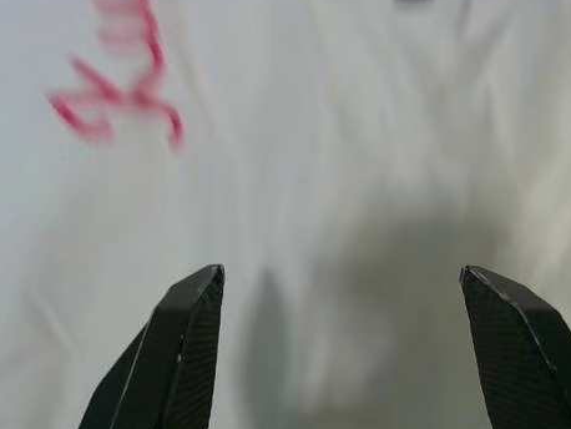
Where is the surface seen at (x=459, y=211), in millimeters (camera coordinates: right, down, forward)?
(60, -1, 174)

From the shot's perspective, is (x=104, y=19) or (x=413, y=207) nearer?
(x=413, y=207)

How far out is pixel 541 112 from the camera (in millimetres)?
183

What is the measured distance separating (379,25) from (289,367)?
0.13 m

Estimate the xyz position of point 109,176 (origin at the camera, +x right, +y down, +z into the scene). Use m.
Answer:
(-0.063, -0.013, 0.182)

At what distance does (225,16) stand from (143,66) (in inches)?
1.45

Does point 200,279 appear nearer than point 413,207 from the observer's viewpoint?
Yes

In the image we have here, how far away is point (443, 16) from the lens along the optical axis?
193 millimetres

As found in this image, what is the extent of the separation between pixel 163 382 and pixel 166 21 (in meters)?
0.16

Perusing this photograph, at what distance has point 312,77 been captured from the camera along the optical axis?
189 mm

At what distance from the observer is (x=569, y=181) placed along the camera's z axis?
0.18 metres

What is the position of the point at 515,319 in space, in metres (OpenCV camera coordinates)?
(0.039, 0.018, 0.085)

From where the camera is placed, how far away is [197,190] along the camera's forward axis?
0.18 metres

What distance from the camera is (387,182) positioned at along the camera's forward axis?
0.578ft

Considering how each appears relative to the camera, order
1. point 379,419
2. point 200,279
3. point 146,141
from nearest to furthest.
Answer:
1. point 200,279
2. point 379,419
3. point 146,141

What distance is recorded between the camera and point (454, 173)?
0.18 m

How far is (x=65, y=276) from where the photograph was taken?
0.17m

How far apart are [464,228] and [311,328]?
0.205ft

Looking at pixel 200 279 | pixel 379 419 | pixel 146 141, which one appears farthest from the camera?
pixel 146 141

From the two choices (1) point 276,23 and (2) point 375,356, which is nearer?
(2) point 375,356

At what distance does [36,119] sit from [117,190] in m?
0.04

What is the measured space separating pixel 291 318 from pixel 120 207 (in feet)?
0.23

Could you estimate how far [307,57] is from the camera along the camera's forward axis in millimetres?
191
